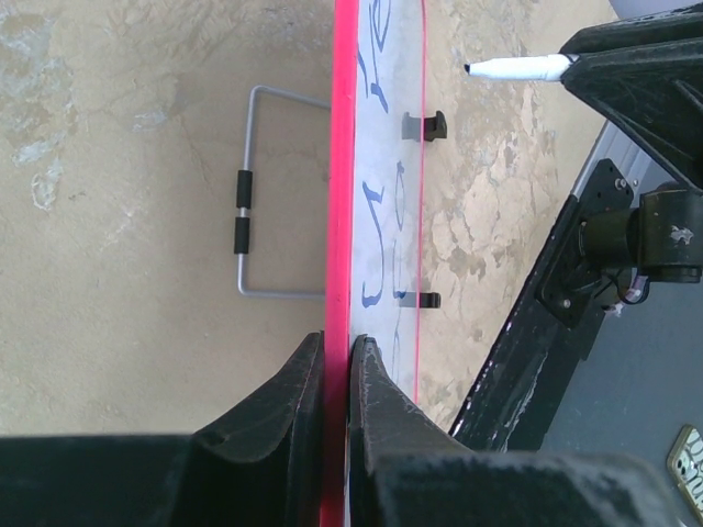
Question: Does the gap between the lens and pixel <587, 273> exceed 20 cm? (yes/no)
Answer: Yes

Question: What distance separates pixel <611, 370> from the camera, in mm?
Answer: 549 mm

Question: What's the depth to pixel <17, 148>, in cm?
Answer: 28.1 cm

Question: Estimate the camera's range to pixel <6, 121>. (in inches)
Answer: 11.0 in

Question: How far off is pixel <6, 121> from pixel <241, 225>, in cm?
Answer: 14.8 cm

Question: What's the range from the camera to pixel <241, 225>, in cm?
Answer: 34.1 cm

